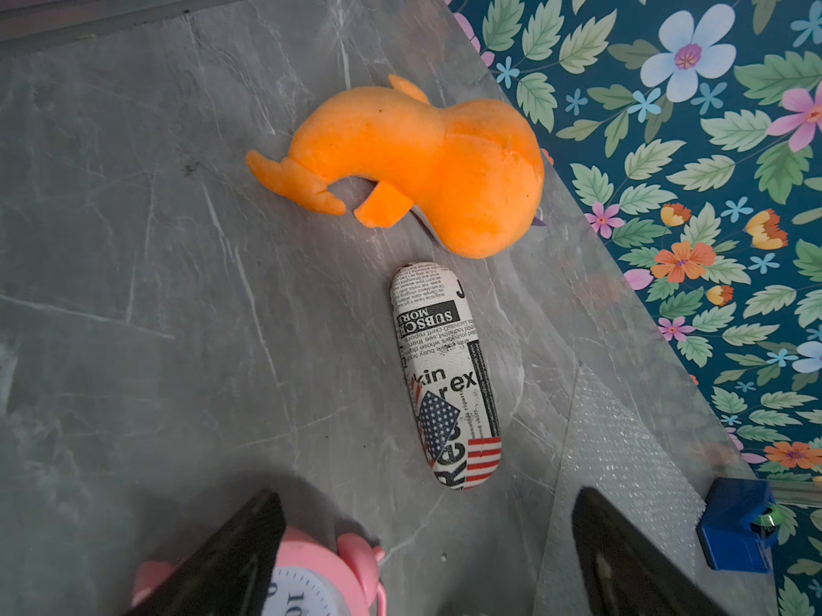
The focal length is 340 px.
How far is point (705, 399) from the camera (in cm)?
65.0
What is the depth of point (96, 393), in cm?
16.0
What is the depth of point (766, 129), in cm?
41.7
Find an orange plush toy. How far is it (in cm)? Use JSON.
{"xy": [456, 161], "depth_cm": 25.0}
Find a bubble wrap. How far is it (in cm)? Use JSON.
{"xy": [617, 458], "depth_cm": 40.6}
